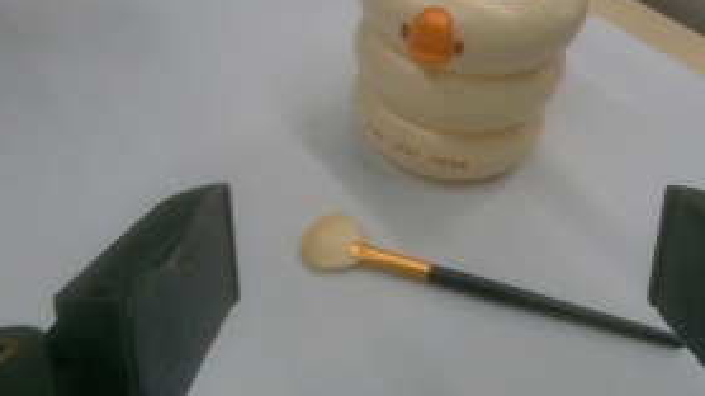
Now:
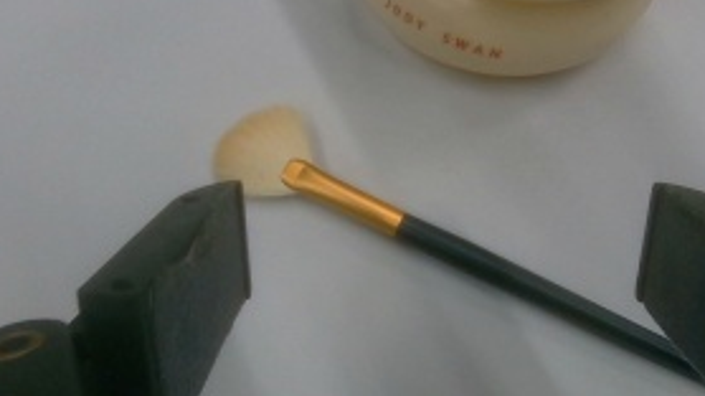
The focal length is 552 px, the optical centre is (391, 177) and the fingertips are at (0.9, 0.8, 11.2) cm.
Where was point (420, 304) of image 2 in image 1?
[452, 318]
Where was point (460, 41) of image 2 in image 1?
[441, 160]
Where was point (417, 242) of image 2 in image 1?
[445, 282]
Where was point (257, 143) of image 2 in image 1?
[328, 235]
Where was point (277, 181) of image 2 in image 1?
[346, 257]
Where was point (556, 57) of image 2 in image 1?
[497, 163]
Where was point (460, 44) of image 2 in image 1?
[441, 162]
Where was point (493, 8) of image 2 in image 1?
[455, 139]
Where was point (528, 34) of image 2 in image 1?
[480, 151]
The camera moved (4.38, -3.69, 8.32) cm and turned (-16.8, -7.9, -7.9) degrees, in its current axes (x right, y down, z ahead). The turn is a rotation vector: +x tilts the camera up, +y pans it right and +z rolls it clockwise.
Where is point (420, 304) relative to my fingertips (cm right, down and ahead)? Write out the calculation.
In image 1: (452, 318)
Lens distortion: small
Without the rotation = (452, 318) rotated by (16.8, 7.9, 7.9) degrees = (519, 167)
Shift in y = 167 - 304 = -137 px
Pixels from centre = 167 - 177 = -10 px
Depth = (focal length × move down - pixels from centre × move ahead) / shift = (552 × (-3.69) - (-10) × 8.32) / (-137) = (-2036.88 - (-83.2)) / (-137) = -1953.68 / (-137) = 14.3 cm
Right of the camera = (x - centre x) × depth / focal length = (420 - 391) × 14.3 / 552 = 0.8 cm
Down from the camera = (y - centre y) × depth / focal length = (304 - 177) × 14.3 / 552 = 3.3 cm
Offset = (right, down, depth) - fingertips = (0.8, 3.3, 14.3) - (0.9, 0.8, 11.2) = (-0.1, 2.5, 3.1) cm
Between the fingers? no
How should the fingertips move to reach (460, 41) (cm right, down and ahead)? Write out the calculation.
In image 1: (441, 160)
Lens distortion: small
Without the rotation = (441, 160) rotated by (16.8, 7.9, 7.9) degrees = (538, 3)
Shift in x = 538 - 460 = 78 px
Pixels from centre = 538 - 391 = 147 px
Depth = (focal length × move right - pixels from centre × move ahead) / shift = (552 × 4.38 - 147 × 8.32) / 78 = (2417.76 - 1223.04) / 78 = 1194.72 / 78 = 15.3 cm
Right of the camera = (x - centre x) × depth / focal length = (460 - 391) × 15.3 / 552 = 1.9 cm
Down from the camera = (y - centre y) × depth / focal length = (41 - 177) × 15.3 / 552 = -3.8 cm
Offset = (right, down, depth) - fingertips = (1.9, -3.8, 15.3) - (0.9, 0.8, 11.2) = (1.0, -4.6, 4.1) cm
Between the fingers? no
